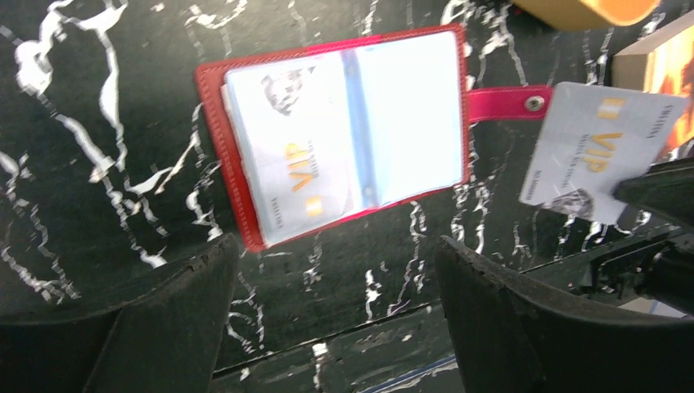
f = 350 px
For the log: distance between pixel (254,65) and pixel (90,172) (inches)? 4 inches
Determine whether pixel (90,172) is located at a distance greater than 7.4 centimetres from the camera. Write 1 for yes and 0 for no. 1
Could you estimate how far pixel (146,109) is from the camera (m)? 0.17 metres
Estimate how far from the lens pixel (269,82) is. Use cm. 17 centimetres
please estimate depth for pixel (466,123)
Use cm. 23 centimetres
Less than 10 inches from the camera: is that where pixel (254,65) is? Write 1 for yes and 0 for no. 1
